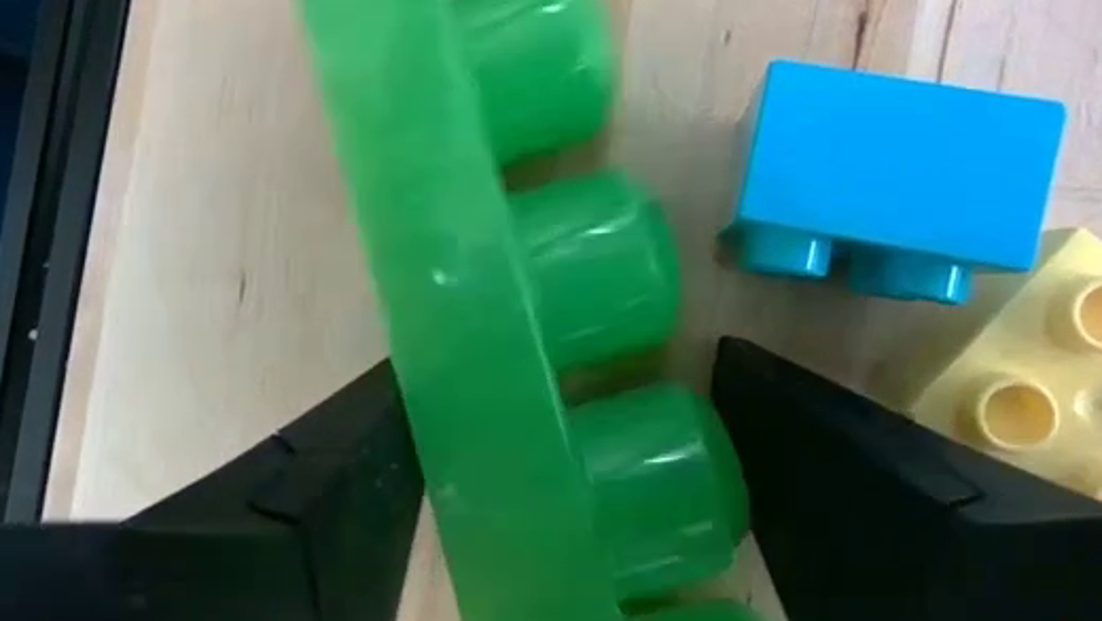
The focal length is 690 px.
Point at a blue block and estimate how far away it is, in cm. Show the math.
Location: (899, 164)
Opposite edges: (748, 162), (1043, 211)
Size in pixels = √((1043 − 748)² + (211 − 162)²) = 299 px
Physical size ≈ 3.1 cm
Distance = focal length × physical size / size in pixels = 690 × 3.1 / 299 = 7.2 cm
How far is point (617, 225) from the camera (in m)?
0.087
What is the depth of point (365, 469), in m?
0.073
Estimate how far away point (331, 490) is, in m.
0.064
